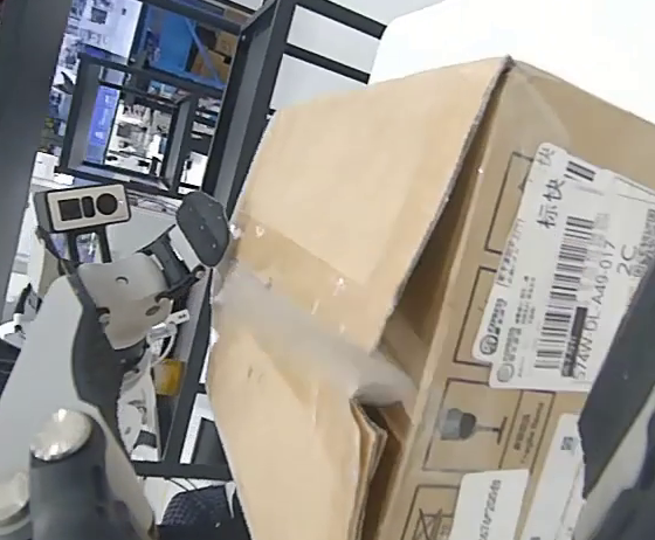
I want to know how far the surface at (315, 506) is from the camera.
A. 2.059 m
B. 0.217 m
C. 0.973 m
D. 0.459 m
B.
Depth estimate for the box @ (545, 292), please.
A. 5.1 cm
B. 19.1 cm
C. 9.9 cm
B.
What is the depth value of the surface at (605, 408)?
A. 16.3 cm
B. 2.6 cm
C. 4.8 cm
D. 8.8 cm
D.
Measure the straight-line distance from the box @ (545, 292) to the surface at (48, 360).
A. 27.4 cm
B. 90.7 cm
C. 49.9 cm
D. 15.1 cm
D.
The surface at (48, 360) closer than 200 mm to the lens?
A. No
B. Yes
B.
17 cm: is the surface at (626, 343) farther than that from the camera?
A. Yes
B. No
B.
